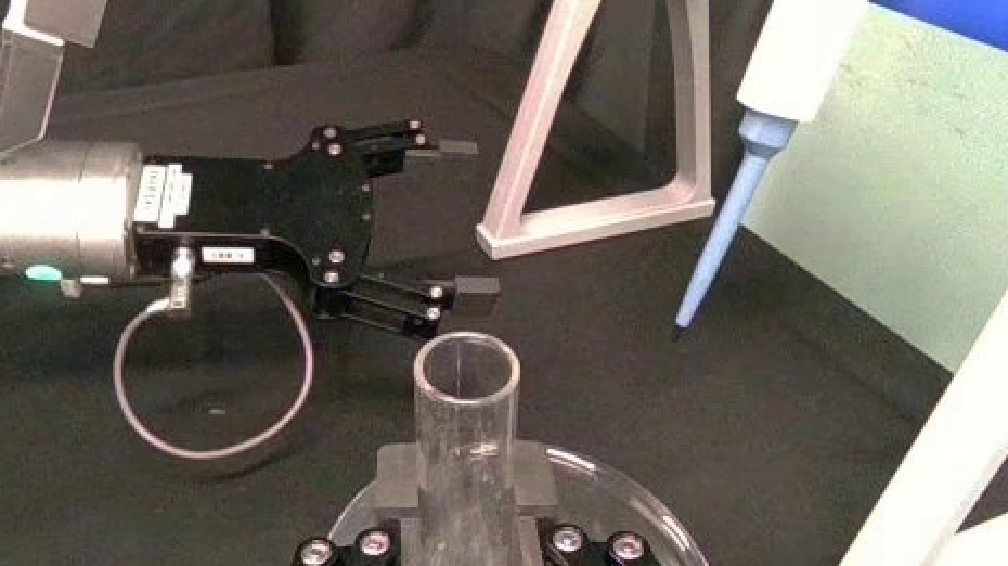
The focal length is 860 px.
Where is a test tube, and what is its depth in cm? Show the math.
Pixel: (464, 371)
Opposite edges: (419, 487), (512, 487)
Apparent span = 512 - 419 = 93 px
True span ≈ 1.5 cm
Distance = focal length · true span / apparent span = 860 · 1.5 / 93 = 13.9 cm
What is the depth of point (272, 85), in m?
0.755
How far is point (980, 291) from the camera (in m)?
0.726
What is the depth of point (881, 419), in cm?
41.8
